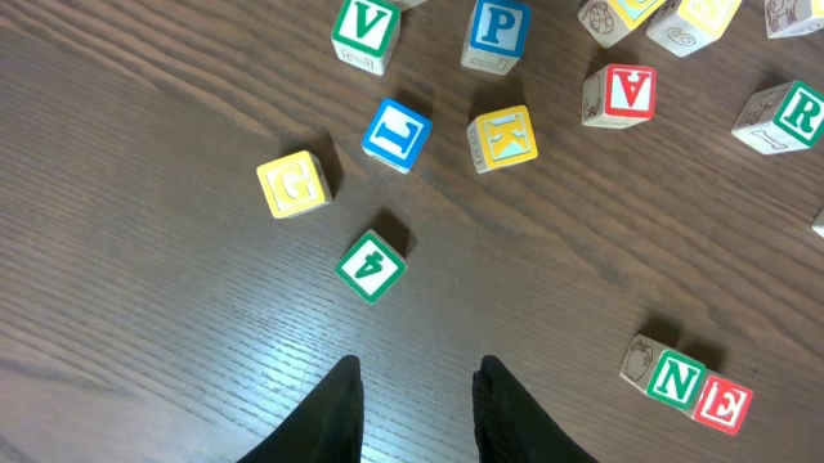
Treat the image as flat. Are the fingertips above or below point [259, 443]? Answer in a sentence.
In the image, the fingertips are above point [259, 443].
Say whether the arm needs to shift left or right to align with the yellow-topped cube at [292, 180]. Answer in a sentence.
In this image, the yellow-topped cube at [292, 180] sits on the gripper's left.
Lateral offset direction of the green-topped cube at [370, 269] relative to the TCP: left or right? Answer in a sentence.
The side of the gripper that the green-topped cube at [370, 269] is on is the left.
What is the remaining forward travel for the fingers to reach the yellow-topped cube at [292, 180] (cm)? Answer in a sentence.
To be level with the yellow-topped cube at [292, 180], the gripper must still advance 14.5 centimetres.
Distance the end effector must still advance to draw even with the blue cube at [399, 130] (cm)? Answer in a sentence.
In the gripper's forward direction, the gap from the tips to the blue cube at [399, 130] measures 15.9 centimetres.
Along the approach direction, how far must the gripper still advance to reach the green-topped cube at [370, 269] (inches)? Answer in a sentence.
The gripper's remaining advance to be level with the green-topped cube at [370, 269] is 5.1 inches.
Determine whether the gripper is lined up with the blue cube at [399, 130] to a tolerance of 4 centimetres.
yes
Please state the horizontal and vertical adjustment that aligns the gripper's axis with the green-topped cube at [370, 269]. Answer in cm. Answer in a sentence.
To line the gripper up with the green-topped cube at [370, 269] in its own frame, it should move 2.4 centimetres to the left and 4.9 centimetres down.
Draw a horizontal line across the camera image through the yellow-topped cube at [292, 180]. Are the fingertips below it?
Yes.
